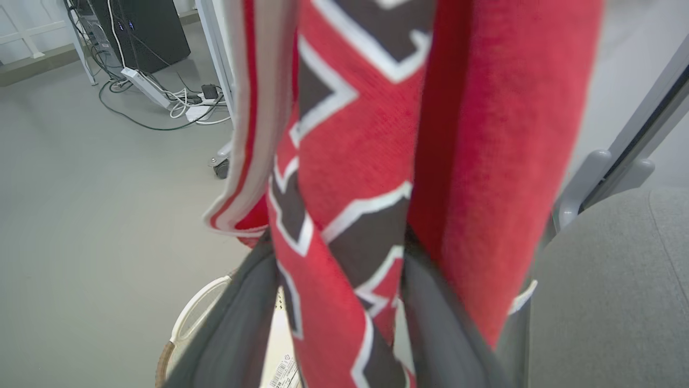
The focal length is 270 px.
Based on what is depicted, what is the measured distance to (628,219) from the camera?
296mm

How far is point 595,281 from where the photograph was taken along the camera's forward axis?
28.8 cm

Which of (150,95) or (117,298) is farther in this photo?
(150,95)

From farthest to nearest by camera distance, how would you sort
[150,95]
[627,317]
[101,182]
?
1. [150,95]
2. [101,182]
3. [627,317]

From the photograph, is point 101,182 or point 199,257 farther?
point 101,182

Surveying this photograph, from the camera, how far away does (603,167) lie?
530 mm

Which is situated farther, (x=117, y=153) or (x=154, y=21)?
(x=154, y=21)

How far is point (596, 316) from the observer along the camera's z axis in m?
0.264

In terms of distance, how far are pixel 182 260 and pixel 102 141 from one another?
0.806m

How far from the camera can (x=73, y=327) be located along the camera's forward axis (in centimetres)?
51.6

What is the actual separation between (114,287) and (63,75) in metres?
1.988

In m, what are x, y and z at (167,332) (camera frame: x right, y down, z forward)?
(-0.349, 0.279, 0.512)

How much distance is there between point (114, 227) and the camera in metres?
0.713

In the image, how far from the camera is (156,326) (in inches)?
20.49

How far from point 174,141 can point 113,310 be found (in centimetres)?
67.0

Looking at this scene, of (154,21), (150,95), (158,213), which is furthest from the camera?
(154,21)

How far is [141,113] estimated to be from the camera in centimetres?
119.2

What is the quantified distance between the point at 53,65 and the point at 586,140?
303.1 cm

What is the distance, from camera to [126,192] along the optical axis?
2.667ft

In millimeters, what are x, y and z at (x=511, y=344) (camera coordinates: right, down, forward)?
(321, 288, 483)

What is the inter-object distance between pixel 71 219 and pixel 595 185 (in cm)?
138.1

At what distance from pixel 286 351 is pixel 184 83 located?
1679 millimetres

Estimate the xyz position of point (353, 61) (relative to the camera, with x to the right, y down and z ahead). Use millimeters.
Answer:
(2, -26, 52)
